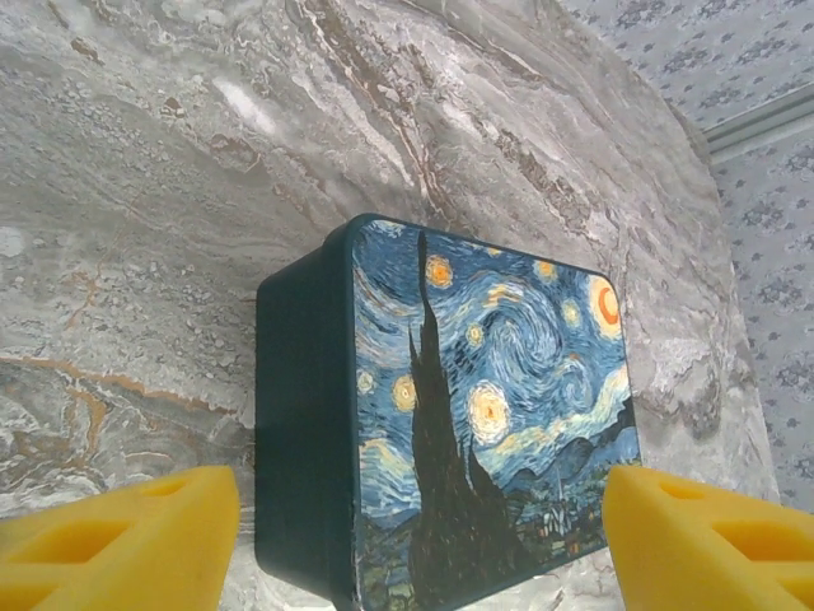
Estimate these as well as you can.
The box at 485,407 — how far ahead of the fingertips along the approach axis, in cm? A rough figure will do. 8 cm or so.
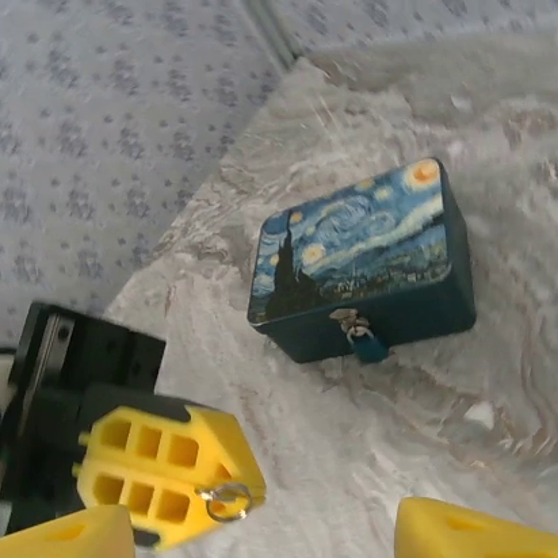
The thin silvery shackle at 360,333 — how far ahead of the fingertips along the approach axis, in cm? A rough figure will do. 31 cm or so.
